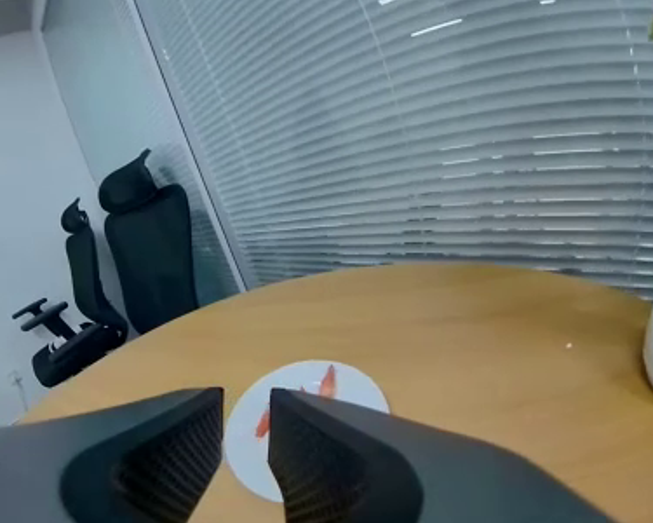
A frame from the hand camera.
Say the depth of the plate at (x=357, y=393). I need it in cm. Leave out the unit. 25.6
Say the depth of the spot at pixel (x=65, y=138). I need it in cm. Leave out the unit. 98.5
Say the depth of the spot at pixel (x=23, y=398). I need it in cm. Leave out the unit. 83.3
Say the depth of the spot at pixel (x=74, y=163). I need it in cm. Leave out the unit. 105.3
